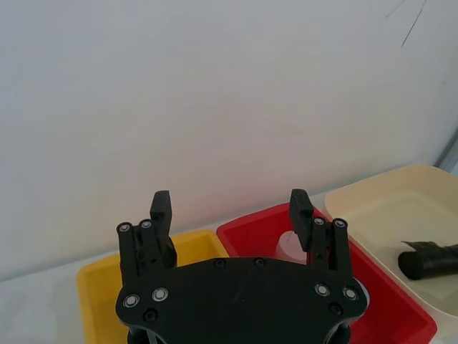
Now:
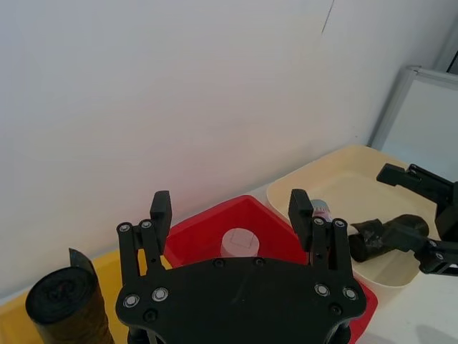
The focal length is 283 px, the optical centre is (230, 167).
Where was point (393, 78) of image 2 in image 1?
out of view
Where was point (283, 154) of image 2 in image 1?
[343, 165]
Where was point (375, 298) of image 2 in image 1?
[433, 324]
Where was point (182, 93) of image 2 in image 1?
[256, 97]
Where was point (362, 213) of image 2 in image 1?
[424, 236]
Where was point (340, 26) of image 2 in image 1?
[421, 40]
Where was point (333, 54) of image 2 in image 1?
[410, 68]
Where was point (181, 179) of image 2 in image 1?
[243, 178]
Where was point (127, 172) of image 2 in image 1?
[197, 165]
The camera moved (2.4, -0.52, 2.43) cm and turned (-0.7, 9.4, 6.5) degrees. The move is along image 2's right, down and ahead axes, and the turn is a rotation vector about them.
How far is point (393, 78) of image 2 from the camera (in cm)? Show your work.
In image 1: out of view, so can't triangulate
Depth by eye ≈ 80.8 cm
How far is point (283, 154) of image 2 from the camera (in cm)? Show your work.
In image 1: (343, 165)
Lens distortion: small
Corrected for the turn = (343, 165) rotated by (0.7, -9.4, -6.5) degrees = (291, 152)
Shift in x = 291 − 283 = 8 px, too small to triangulate
Depth by eye ≈ 62.5 cm
